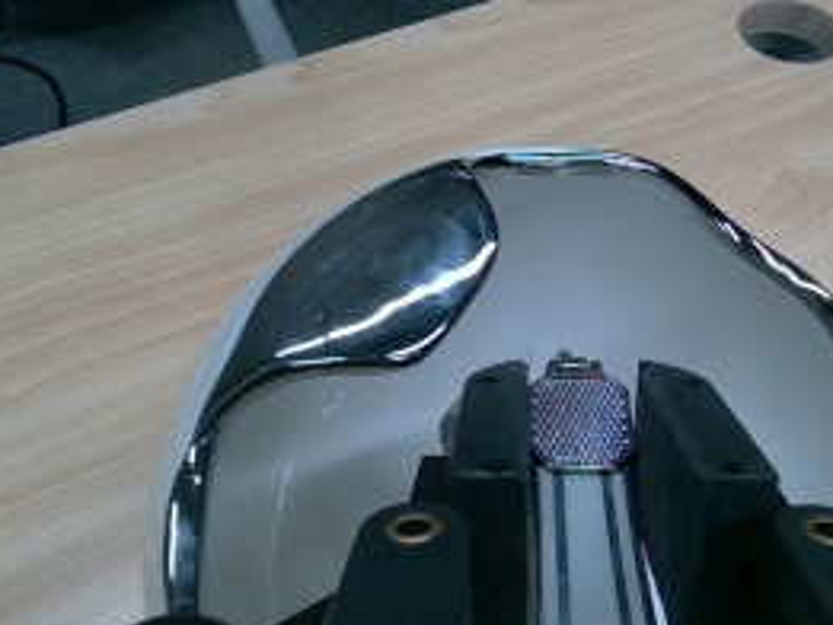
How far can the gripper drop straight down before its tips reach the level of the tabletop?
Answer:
The tips are 3.7 inches up.
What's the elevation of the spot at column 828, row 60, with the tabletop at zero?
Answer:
Its height is 0.0 inches.
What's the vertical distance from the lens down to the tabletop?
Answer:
It's 7.7 inches up.
